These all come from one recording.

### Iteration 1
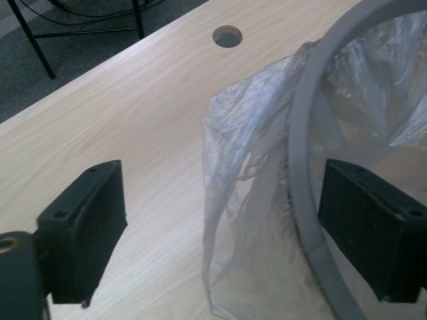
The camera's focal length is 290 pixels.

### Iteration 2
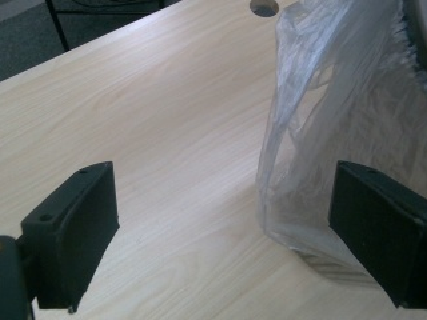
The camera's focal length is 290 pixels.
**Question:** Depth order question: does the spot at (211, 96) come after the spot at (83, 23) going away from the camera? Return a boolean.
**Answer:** False

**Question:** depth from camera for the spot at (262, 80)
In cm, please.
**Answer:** Approx. 42 centimetres

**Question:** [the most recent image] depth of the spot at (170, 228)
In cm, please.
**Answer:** Approx. 33 centimetres

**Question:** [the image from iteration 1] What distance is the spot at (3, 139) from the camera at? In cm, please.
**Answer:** Approx. 39 centimetres

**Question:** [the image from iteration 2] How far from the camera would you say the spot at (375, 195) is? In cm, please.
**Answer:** Approx. 8 centimetres

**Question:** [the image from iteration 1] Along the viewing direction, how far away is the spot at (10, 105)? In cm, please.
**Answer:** Approx. 117 centimetres

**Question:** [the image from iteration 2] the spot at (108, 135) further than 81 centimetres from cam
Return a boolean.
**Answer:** False

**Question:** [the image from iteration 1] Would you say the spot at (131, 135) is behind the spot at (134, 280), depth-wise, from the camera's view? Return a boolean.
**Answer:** True

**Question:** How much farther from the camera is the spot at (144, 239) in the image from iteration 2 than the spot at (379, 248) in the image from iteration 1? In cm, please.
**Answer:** 24 centimetres

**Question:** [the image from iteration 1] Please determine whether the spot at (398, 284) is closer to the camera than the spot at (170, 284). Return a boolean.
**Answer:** True

